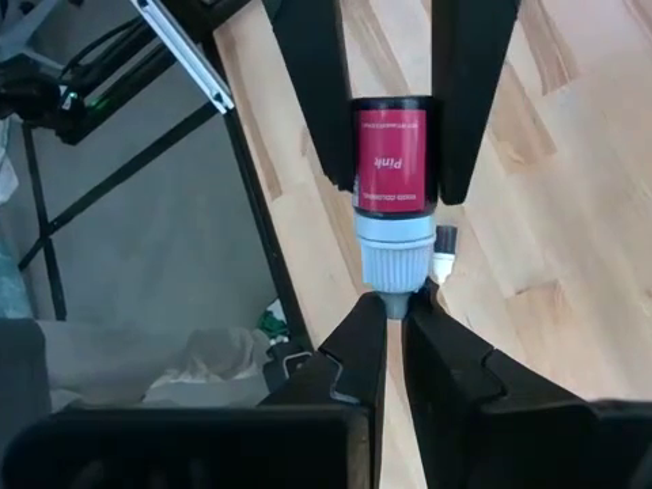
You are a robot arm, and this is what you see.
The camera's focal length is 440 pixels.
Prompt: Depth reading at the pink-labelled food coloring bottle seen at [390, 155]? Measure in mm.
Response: It's about 82 millimetres away.

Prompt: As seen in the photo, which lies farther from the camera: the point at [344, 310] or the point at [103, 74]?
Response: The point at [103, 74] is further away.

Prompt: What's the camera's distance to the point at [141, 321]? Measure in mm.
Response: Approximately 1805 millimetres.

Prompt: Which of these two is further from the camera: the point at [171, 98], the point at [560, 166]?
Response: Probably the point at [171, 98].

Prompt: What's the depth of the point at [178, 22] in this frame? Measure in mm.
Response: About 514 millimetres from the camera.

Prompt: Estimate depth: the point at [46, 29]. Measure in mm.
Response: About 2332 millimetres.

